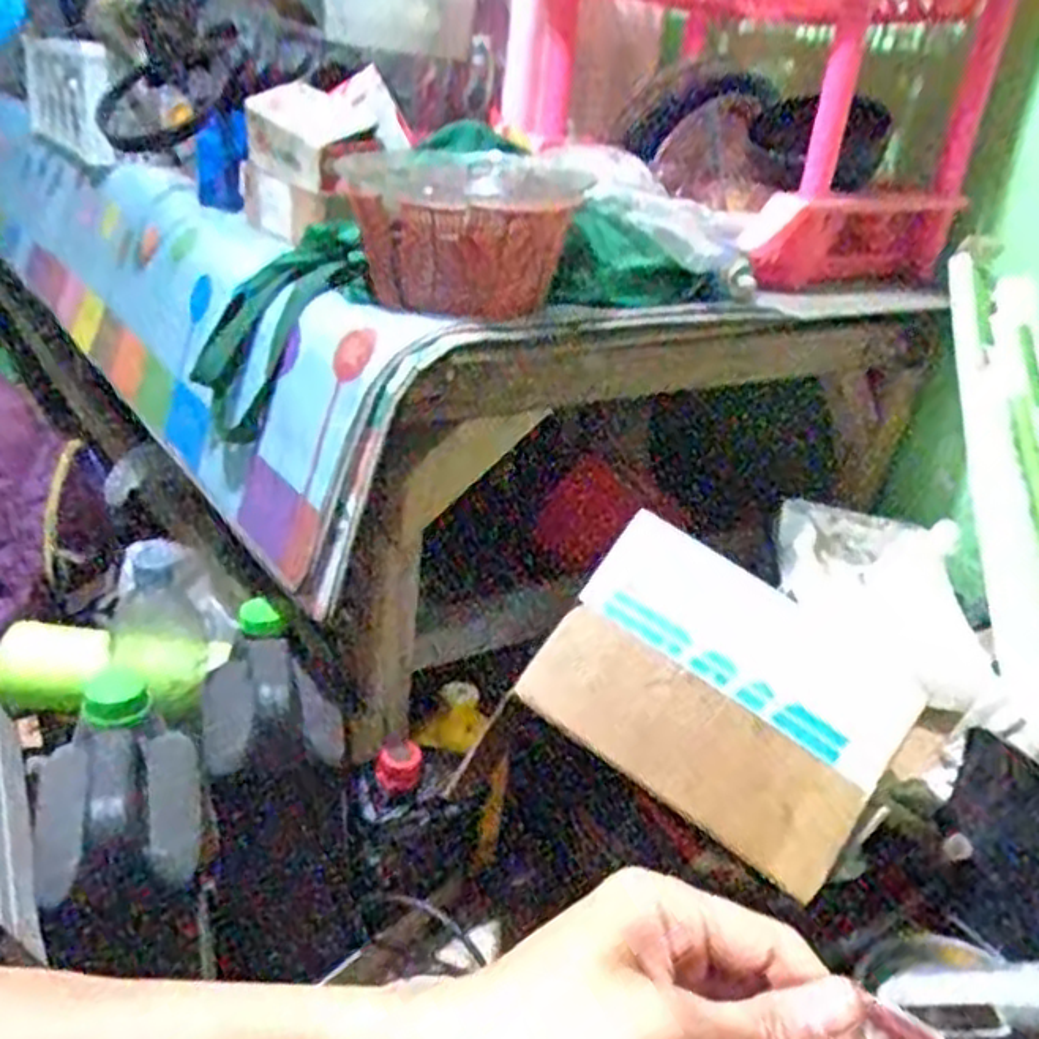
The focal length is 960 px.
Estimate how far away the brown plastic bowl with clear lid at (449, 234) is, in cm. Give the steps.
Endpoints: (336, 166), (588, 189)
True size ≈ 21.0 cm
Size in the image = √((588 − 336)² + (189 − 166)²) = 253 px
Depth = focal length × true size ÷ size in the image = 960 × 21.0 ÷ 253 = 79.7 cm
